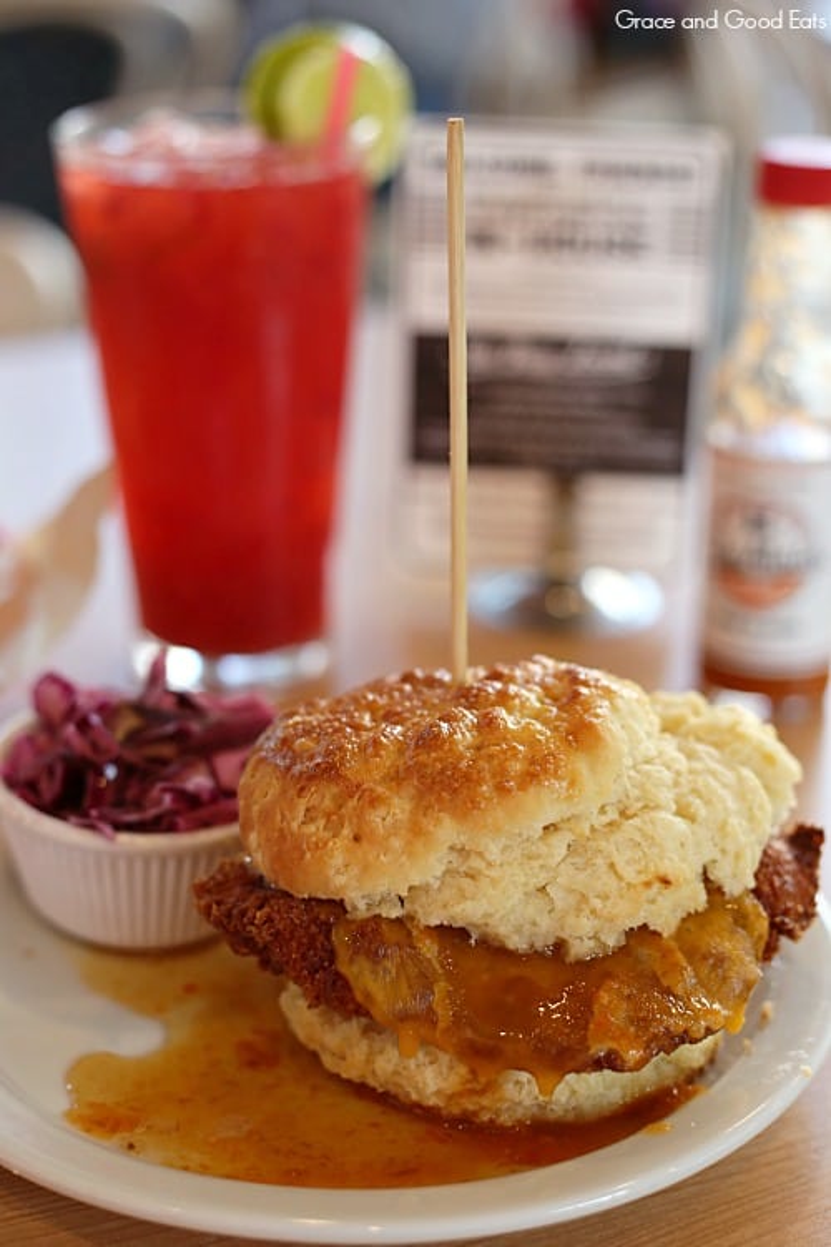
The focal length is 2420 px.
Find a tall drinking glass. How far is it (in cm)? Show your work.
Location: (218, 368)
Edge pixels: (193, 103), (253, 682)
Size in the image = √((253 − 193)² + (682 − 103)²) = 582 px
Real size ≈ 15.9 cm
Depth = focal length × real size / size in the image = 2420 × 15.9 / 582 = 66.1 cm
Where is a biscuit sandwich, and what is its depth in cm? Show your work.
Location: (516, 885)
Edge pixels: (196, 885), (815, 880)
Size in the image = √((815 − 196)² + (885 − 880)²) = 619 px
Real size ≈ 12.0 cm
Depth = focal length × real size / size in the image = 2420 × 12.0 / 619 = 46.9 cm
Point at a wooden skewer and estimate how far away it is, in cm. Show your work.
Location: (457, 381)
Edge pixels: (452, 117), (457, 680)
Size in the image = √((457 − 452)² + (680 − 117)²) = 563 px
Real size ≈ 11.5 cm
Depth = focal length × real size / size in the image = 2420 × 11.5 / 563 = 49.4 cm
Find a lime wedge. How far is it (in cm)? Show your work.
Location: (309, 90)
Edge pixels: (253, 60), (408, 120)
Size in the image = √((408 − 253)² + (120 − 60)²) = 166 px
Real size ≈ 4.5 cm
Depth = focal length × real size / size in the image = 2420 × 4.5 / 166 = 65.6 cm
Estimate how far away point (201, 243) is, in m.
0.64
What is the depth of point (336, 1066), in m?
0.48
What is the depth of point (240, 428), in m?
0.66
